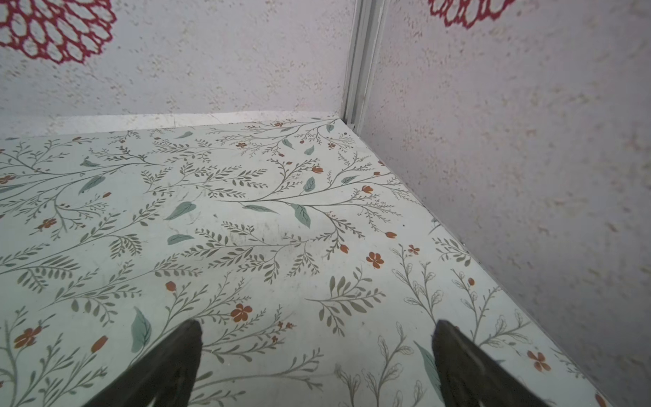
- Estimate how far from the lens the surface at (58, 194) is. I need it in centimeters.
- 24.8cm.
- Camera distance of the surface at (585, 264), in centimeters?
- 20.8cm.
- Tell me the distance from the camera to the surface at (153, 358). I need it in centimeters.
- 7.1cm.
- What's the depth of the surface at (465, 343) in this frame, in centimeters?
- 8.1cm.
